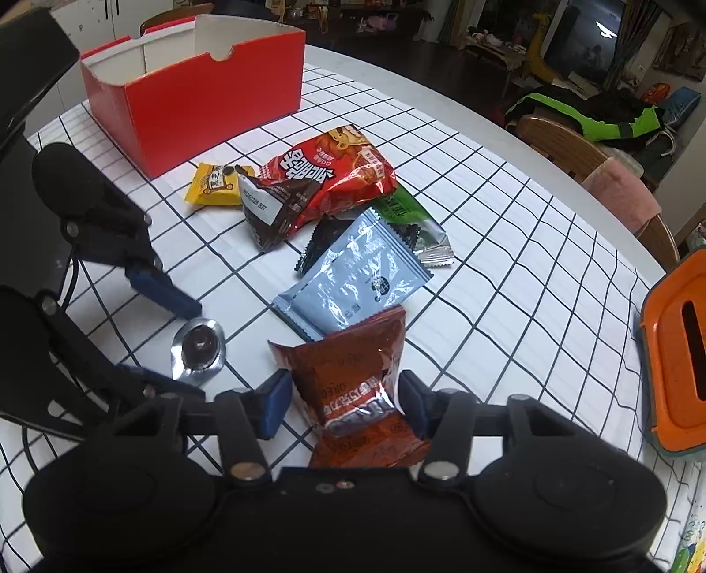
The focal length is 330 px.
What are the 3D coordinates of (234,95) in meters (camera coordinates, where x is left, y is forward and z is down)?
(0.113, 0.271, -0.208)

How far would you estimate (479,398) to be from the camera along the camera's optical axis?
0.202 m

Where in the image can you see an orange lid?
(675, 366)

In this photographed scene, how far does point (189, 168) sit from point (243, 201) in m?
0.123

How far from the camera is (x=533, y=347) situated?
23.0 centimetres

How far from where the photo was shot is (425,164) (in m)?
0.331

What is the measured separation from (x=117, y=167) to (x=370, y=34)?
11.961 ft

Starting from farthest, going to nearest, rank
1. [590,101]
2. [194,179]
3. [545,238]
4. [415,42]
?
[415,42] → [590,101] → [545,238] → [194,179]

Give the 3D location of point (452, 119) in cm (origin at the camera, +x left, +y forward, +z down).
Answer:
(-15.7, 41.3, -26.8)

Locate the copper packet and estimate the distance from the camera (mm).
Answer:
[353,375], 132 mm

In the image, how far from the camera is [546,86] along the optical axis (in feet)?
4.052

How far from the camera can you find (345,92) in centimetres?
40.7

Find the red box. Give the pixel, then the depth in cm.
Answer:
(194, 101), 24.1 cm

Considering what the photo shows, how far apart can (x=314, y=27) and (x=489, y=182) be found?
2.966m

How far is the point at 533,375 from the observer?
216 mm

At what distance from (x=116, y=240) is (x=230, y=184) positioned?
0.130 m

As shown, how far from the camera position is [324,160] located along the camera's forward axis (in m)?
0.242

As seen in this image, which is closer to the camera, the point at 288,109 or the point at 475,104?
the point at 288,109

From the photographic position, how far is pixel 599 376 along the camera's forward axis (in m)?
0.223

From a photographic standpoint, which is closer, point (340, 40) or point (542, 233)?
point (542, 233)
